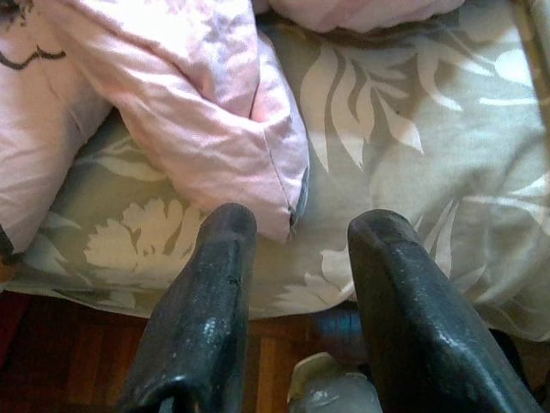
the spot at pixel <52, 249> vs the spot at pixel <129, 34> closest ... spot at pixel <129, 34>
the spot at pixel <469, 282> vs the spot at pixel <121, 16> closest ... spot at pixel <121, 16>
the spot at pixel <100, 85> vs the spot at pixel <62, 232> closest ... spot at pixel <100, 85>
